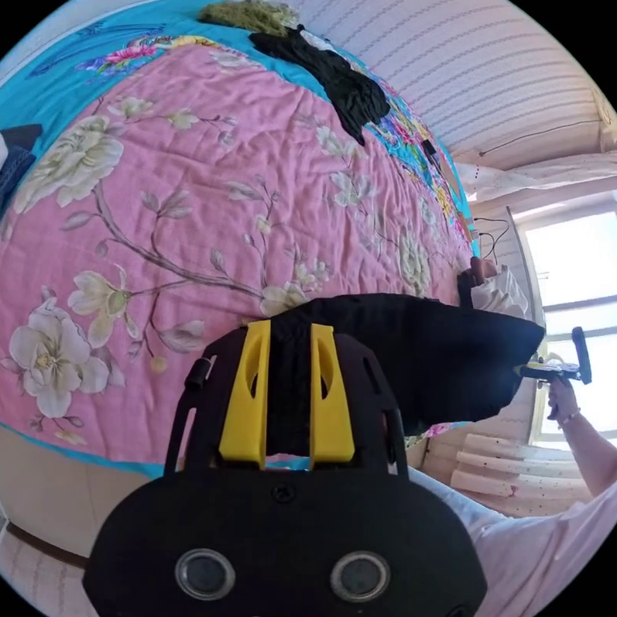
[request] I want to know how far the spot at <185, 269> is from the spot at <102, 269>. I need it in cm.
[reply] 12.2
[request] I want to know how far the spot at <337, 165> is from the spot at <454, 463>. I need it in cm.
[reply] 274.0
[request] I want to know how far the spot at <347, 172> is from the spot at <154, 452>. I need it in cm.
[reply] 79.1
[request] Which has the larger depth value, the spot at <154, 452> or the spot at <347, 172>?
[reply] spot at <347, 172>
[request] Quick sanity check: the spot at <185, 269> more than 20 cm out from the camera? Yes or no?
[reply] Yes.
